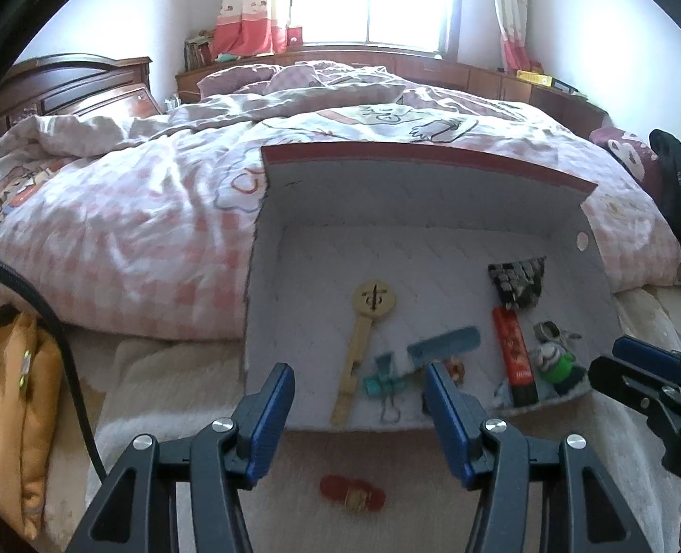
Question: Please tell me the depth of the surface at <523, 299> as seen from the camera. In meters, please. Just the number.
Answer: 0.189

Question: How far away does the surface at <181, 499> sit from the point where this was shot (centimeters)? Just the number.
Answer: 13.1

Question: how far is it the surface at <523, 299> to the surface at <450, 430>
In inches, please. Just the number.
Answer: 6.2

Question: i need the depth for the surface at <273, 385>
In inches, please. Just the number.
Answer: 3.9

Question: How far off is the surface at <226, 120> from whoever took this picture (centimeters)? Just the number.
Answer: 40.8

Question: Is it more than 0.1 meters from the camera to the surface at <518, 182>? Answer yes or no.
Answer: Yes

